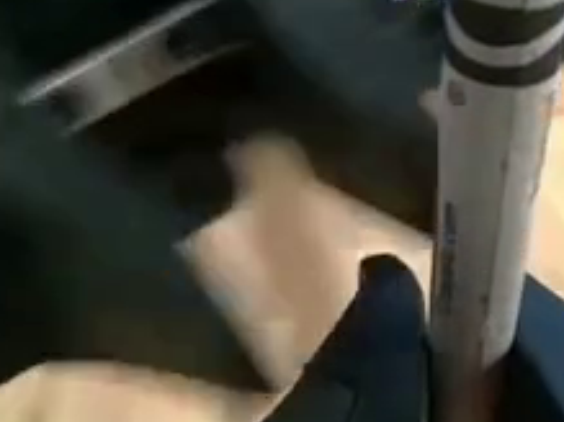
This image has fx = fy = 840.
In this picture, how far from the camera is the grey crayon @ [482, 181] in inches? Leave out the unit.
2.6
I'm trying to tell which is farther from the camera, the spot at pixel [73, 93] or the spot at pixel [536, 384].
spot at pixel [73, 93]
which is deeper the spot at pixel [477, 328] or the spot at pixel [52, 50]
spot at pixel [52, 50]
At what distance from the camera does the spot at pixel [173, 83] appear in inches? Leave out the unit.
5.6
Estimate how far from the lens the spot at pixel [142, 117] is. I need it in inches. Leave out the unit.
5.8
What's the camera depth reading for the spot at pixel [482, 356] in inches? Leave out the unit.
3.2
